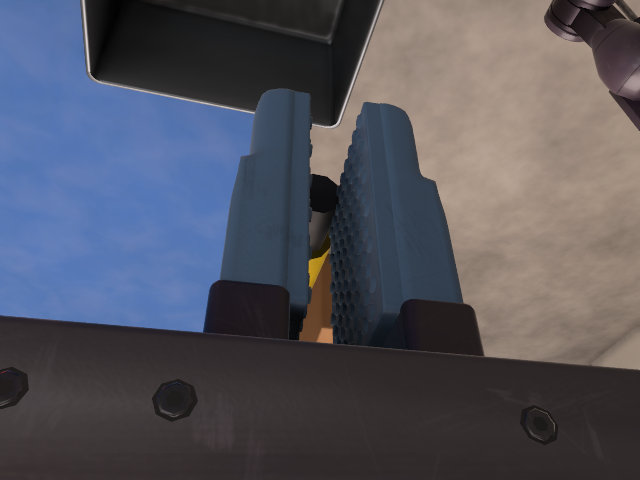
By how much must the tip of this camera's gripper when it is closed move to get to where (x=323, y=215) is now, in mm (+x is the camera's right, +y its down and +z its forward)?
(1, 12, 1)

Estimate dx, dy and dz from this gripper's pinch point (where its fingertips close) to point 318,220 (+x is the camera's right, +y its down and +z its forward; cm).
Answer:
(-0.1, 1.3, 0.3)

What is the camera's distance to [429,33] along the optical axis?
3.914 ft

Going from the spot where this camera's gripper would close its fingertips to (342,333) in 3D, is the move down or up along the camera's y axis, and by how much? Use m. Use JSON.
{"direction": "down", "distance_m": 0.036}

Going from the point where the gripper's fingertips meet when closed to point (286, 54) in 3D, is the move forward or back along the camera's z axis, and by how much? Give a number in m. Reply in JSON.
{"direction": "forward", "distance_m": 0.225}

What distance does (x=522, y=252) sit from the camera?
179.4 centimetres

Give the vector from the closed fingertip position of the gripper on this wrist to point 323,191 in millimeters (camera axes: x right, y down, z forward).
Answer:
(1, 6, 4)

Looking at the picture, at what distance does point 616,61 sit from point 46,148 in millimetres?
723

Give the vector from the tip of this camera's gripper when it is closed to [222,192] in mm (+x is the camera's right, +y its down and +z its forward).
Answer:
(-87, -24, 364)

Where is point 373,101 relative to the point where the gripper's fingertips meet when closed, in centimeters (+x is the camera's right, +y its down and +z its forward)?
(12.8, -31.3, 120.1)

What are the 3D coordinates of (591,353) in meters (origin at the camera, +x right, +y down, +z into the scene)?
(1.141, 0.477, 2.337)

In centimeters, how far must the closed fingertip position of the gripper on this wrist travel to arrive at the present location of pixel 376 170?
3.0

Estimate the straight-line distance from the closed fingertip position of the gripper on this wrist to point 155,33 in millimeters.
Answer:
251

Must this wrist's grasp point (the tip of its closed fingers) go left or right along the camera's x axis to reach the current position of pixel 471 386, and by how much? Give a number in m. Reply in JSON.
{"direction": "right", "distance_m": 0.019}

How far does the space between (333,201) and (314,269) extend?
0.025m

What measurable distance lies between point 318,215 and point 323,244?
0.018 m

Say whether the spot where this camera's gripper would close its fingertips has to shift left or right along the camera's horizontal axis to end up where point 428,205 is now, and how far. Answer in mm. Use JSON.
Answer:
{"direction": "right", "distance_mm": 19}

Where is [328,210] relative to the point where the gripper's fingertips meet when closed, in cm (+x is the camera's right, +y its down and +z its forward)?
(0.2, 1.1, 0.1)

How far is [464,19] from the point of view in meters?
1.168

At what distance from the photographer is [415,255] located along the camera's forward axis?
0.294 feet
